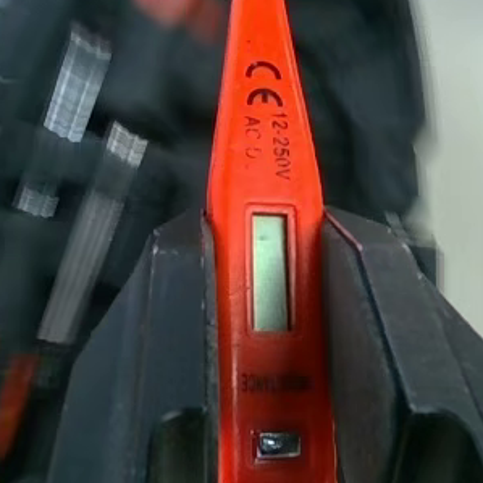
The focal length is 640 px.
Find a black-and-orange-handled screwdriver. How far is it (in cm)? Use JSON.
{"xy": [278, 461], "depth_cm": 8.3}
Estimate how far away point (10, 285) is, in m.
0.183
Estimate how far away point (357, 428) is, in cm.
7.2
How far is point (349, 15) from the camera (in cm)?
25.3
